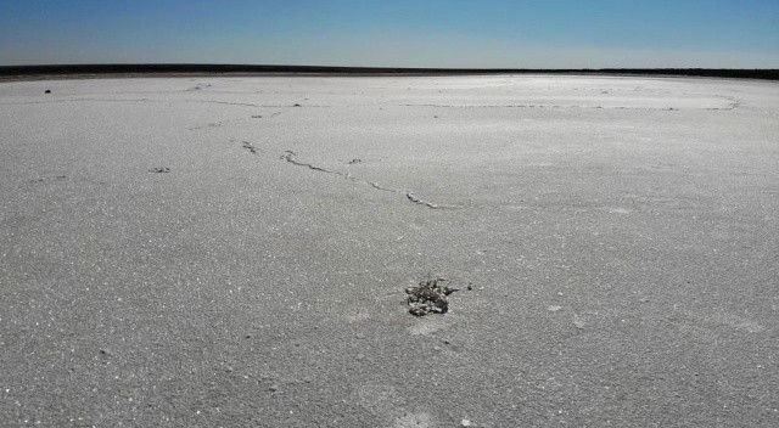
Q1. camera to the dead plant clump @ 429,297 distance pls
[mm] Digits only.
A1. 4271

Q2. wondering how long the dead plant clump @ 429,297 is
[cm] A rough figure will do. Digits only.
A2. 34

